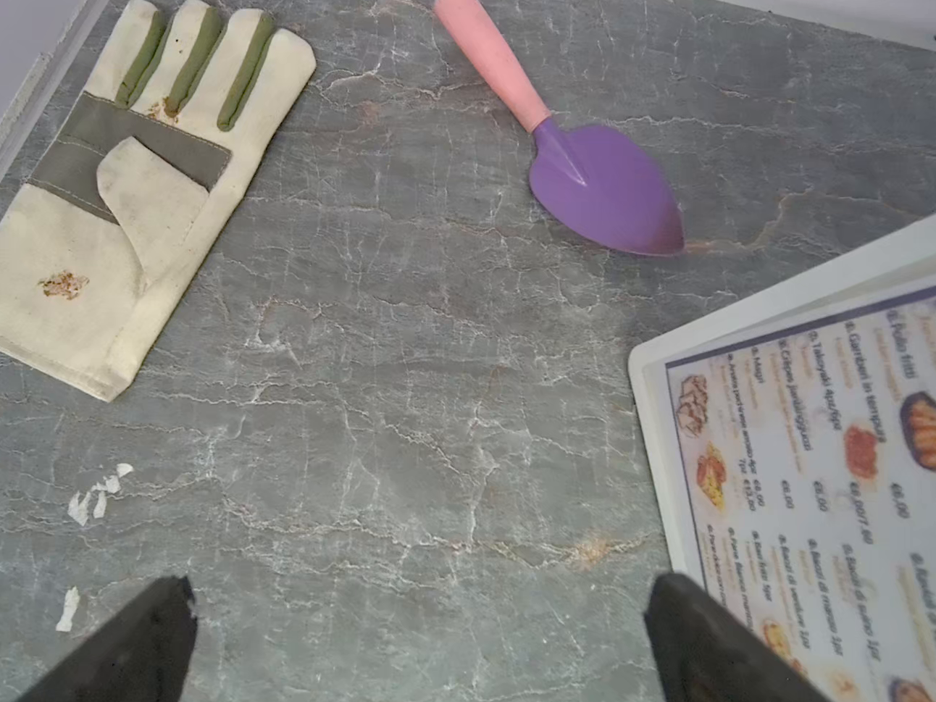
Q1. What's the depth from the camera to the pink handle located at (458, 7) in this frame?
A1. From the look of it, the pink handle located at (458, 7) is 30.9cm from the camera.

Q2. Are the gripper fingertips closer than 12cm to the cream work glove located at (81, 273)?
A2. no

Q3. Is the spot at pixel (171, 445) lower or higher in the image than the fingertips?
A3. The spot at pixel (171, 445) is higher in the image.

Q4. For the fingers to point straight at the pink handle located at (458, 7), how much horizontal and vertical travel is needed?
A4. In the plane at right angles to the fingers, the tool must move to align with the pink handle located at (458, 7) by 3.1cm right and 11.8cm up.

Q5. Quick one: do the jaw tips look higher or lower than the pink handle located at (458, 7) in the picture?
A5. In the picture, the jaw tips appear lower than the pink handle located at (458, 7).

